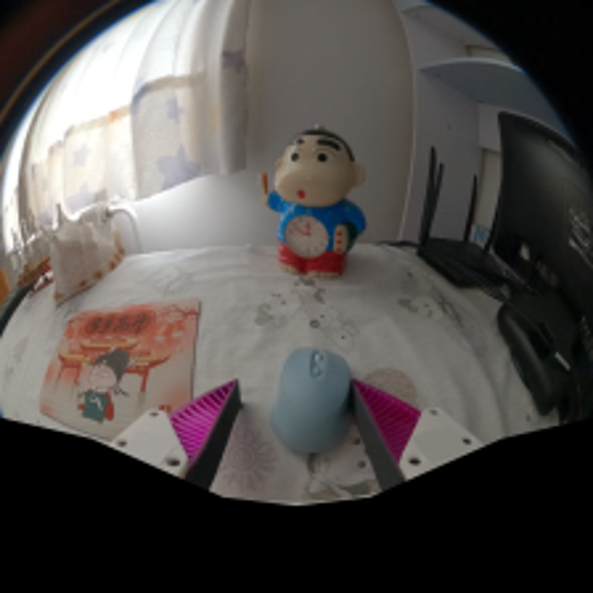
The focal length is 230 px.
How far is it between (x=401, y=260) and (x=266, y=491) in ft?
1.367

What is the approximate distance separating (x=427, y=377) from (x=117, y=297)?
0.447m

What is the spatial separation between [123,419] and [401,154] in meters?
0.783

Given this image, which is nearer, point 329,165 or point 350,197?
point 329,165

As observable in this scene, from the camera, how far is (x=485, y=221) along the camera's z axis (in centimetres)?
53.4

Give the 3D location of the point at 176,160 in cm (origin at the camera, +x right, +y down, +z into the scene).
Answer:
(-29.4, -33.0, 43.5)

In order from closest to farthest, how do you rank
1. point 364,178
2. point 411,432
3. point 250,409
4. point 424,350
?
point 411,432 → point 250,409 → point 424,350 → point 364,178

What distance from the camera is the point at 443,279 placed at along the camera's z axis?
0.363m

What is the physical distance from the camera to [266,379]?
207 mm

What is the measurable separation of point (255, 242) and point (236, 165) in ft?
0.844

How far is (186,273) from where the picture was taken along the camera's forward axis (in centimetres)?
35.2

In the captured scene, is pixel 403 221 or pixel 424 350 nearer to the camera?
pixel 424 350

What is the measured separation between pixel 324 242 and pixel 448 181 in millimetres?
533

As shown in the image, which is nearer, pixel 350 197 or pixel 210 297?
pixel 210 297

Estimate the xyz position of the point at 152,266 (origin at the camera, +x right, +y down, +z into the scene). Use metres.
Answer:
(-0.273, -0.056, 0.375)

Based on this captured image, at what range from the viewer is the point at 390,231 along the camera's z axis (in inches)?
25.75

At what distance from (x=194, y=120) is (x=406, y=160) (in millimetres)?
589

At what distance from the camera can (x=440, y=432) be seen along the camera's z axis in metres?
0.073

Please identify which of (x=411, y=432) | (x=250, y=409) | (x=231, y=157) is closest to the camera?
(x=411, y=432)

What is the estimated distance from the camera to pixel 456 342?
0.240 m

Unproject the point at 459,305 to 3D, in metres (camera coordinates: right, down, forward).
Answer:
(0.258, 0.016, 0.301)

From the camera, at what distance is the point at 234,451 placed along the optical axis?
14.8cm

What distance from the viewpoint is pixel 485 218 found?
1.745ft
